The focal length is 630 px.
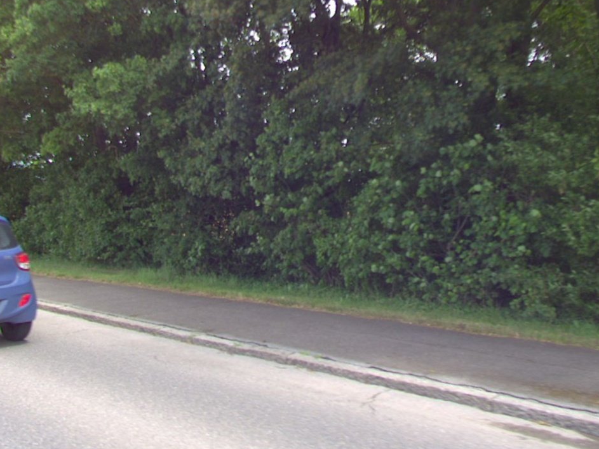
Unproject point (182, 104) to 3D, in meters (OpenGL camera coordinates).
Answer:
(-2.34, 2.32, -12.46)

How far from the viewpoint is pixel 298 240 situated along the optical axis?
434 inches

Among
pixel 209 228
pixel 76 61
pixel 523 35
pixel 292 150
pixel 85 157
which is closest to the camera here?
pixel 523 35

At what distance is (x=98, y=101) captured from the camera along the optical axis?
1222cm

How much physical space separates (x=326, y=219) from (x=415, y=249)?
5.64ft

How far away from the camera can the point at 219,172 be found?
1144cm

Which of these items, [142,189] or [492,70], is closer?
[492,70]

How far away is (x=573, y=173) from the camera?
7702mm

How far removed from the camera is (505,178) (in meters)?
8.31

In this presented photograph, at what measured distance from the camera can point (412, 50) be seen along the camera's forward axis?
853 centimetres

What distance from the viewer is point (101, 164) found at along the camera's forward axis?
1452 cm

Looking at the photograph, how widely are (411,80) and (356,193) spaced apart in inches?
86.2

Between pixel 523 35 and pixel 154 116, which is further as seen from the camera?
pixel 154 116

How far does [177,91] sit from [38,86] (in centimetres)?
400

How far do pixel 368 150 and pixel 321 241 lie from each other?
1.65 metres

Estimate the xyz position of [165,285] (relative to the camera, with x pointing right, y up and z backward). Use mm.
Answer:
(-2429, -1067, -11441)

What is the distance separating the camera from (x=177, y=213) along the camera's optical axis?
14069mm

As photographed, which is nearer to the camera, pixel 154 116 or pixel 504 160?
pixel 504 160

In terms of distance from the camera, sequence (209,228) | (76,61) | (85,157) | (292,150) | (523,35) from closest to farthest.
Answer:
1. (523,35)
2. (292,150)
3. (76,61)
4. (209,228)
5. (85,157)

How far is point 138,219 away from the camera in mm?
15447

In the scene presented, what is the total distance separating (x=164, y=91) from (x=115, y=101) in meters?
0.94

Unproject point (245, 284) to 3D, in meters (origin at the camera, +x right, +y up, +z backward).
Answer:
(-1.08, -1.16, -12.70)

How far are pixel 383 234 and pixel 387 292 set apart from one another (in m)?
2.09
